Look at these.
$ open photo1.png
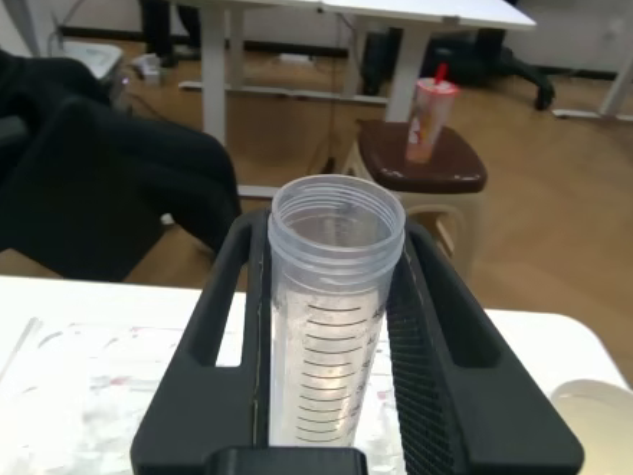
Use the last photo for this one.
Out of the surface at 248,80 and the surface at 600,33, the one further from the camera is the surface at 600,33.
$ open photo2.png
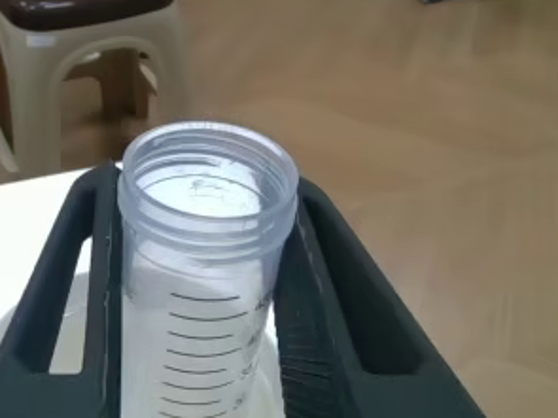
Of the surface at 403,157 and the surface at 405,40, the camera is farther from the surface at 405,40.
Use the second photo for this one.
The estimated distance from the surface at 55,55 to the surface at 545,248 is 1.0 m.
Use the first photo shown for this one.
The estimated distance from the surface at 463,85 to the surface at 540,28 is 0.7 m.
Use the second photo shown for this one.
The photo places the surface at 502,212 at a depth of 1.4 m.
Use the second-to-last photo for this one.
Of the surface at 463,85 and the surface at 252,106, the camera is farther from the surface at 463,85.
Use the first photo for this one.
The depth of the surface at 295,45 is 3.0 m.
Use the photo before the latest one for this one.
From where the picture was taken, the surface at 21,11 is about 1.6 m away.
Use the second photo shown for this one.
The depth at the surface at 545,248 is 1.4 m.
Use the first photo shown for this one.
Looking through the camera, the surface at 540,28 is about 3.0 m away.
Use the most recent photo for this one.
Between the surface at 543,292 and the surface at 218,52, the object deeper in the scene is the surface at 218,52.
